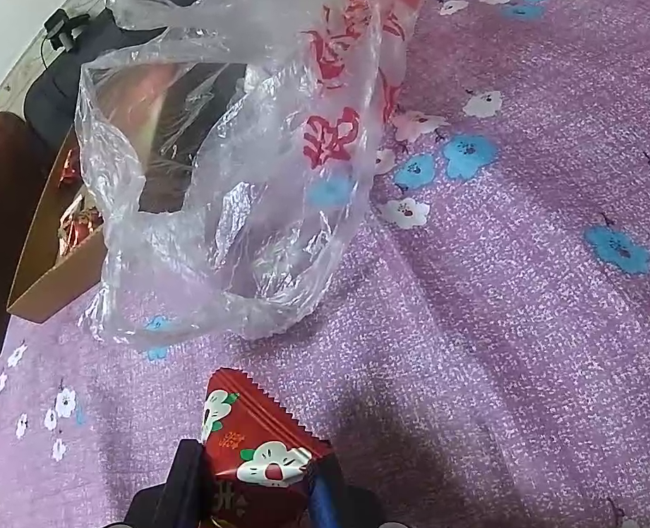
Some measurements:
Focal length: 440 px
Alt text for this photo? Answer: A gripper holds a small red packet over a purple floral cloth, near a clear plastic bag and a cardboard box.
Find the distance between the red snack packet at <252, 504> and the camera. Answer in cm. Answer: Depth: 9.6 cm.
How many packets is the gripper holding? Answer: The gripper is holding one packet.
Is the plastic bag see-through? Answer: Yes, the plastic bag is see-through.
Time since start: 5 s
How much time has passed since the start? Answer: 5 s have passed since the start.
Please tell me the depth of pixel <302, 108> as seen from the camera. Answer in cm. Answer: Depth: 18.4 cm.
